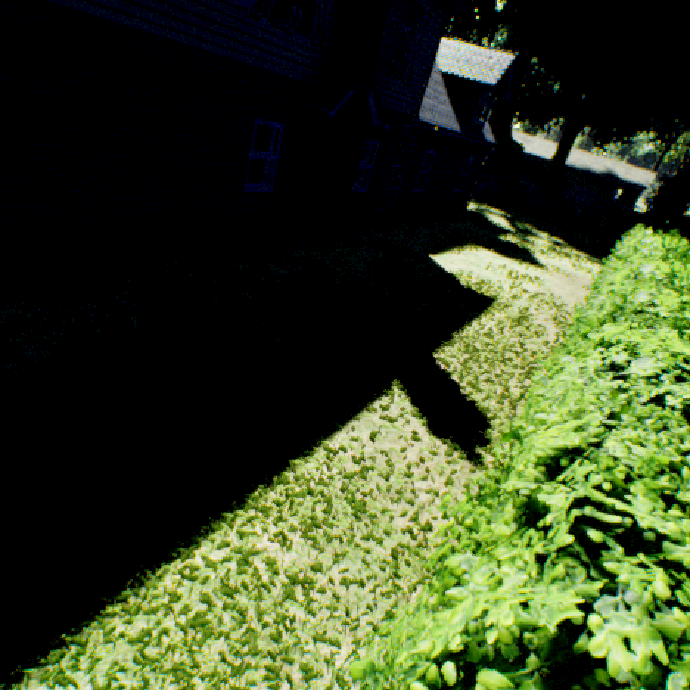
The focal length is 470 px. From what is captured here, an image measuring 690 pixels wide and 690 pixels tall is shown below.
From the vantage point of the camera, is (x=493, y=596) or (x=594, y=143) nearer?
(x=493, y=596)

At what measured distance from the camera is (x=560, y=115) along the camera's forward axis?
63626mm

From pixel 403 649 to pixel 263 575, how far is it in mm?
2471

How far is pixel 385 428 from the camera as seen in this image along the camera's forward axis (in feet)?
21.3

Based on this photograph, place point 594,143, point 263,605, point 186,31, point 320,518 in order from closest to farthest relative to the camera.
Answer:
point 263,605
point 320,518
point 186,31
point 594,143

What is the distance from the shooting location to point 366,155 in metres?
15.8

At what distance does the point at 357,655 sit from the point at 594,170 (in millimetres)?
75660

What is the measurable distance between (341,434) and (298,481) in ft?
3.89

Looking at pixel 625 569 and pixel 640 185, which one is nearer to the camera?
pixel 625 569

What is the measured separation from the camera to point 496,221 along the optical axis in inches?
984

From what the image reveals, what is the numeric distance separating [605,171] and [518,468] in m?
75.3

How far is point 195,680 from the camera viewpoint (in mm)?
3234

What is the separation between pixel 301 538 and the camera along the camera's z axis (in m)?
4.55

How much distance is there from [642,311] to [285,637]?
6.74 metres

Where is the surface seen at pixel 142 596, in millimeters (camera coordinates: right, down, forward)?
(-1583, 1973, 3589)

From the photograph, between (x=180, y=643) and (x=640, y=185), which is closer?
(x=180, y=643)

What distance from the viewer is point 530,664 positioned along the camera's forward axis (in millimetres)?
1769

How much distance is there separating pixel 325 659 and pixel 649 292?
7513 mm

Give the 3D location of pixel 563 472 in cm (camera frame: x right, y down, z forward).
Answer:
(133, 78, 281)

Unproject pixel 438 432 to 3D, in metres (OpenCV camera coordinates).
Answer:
(1.35, 1.28, 6.72)

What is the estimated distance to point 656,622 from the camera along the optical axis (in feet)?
5.86

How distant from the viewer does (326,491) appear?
517cm

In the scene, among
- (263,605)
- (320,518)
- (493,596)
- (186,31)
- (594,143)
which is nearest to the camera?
(493,596)
